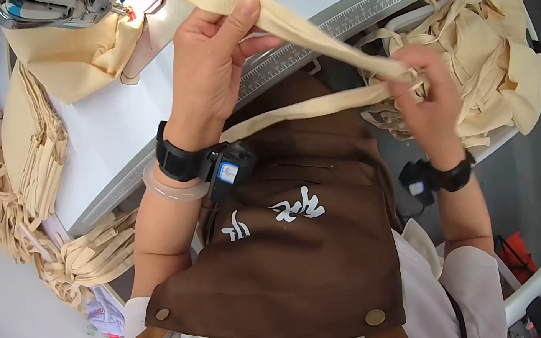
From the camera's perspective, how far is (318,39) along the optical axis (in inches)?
6.04

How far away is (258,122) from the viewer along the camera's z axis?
313 mm

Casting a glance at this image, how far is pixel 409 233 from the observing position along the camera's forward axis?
21.58 inches

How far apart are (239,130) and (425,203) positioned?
27.4 centimetres

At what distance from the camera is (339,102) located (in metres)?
0.24

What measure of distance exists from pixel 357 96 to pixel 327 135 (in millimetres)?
185

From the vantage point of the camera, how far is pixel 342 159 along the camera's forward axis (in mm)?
386

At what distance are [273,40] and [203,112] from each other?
0.08 m

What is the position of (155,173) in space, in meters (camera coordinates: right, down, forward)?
(-0.119, 0.007, 0.225)

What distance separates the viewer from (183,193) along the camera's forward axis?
0.796 ft

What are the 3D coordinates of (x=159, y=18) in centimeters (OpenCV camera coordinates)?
(-16.2, -21.4, 26.1)

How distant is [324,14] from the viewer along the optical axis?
0.730 feet

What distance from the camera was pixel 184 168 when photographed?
20.4cm

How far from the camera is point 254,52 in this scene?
19.2 cm

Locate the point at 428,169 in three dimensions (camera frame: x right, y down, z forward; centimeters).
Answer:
(18.4, 0.5, 23.1)
